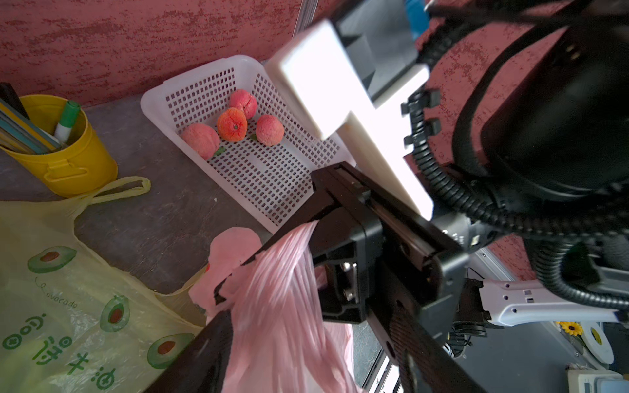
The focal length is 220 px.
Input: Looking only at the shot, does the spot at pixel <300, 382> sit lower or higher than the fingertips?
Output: lower
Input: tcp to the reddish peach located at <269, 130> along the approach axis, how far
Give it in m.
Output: 0.436
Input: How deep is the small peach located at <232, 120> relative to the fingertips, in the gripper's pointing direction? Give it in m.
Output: 0.413
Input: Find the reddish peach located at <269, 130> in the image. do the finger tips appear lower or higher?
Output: lower
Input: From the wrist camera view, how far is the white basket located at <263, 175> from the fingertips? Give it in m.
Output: 0.429
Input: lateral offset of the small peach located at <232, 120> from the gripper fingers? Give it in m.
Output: left 0.165
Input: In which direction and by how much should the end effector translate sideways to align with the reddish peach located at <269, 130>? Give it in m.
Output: left 0.094
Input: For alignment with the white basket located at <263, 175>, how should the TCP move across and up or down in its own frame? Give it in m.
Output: left 0.110, down 0.100
